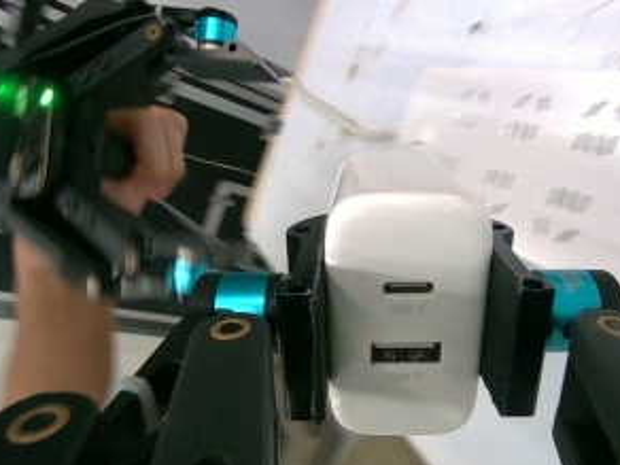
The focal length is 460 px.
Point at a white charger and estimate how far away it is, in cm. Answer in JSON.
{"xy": [408, 228], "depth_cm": 8.8}
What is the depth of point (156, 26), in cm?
18.5
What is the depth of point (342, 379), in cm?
9.7
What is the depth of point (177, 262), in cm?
18.8
